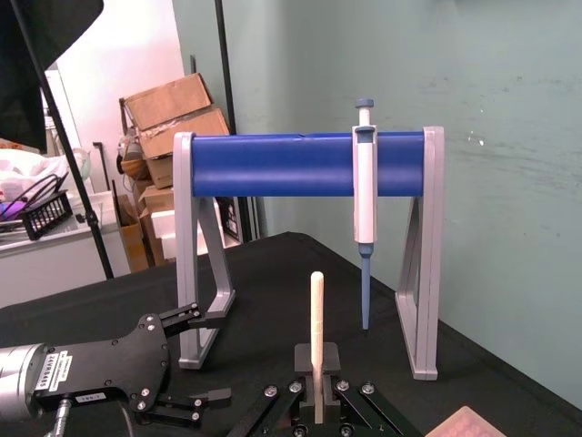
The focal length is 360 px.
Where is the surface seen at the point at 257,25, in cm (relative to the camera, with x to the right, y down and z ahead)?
(-13.8, -74.4, 133.4)

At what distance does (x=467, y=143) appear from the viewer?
0.705 metres

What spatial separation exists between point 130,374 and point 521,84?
69.4 centimetres

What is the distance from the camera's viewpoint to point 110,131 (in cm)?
229.9

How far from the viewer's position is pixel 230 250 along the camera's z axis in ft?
2.455

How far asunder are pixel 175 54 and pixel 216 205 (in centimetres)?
126.3

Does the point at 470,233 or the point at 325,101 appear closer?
the point at 470,233

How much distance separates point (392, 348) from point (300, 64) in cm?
97.3

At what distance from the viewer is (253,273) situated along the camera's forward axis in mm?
655

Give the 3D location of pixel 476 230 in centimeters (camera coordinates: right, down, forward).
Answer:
(37.5, 1.3, 73.6)

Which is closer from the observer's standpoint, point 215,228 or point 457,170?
point 215,228

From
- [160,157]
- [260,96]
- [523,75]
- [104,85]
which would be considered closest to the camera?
[523,75]

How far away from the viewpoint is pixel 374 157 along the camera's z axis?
0.361 metres

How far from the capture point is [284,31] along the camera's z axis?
3.891ft

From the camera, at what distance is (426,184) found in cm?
37.6

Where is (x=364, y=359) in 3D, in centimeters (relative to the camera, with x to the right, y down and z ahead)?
(8.7, 16.9, 44.8)

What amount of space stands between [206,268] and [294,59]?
817mm

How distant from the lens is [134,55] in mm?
2227

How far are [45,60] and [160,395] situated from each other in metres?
1.006

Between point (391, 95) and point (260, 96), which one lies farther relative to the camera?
point (260, 96)

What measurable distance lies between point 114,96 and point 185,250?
7.390 feet

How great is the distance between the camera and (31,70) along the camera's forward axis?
0.923m

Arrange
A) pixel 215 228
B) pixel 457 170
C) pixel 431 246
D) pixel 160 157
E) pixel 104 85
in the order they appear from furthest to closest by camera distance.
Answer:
pixel 104 85 > pixel 160 157 > pixel 457 170 > pixel 215 228 > pixel 431 246
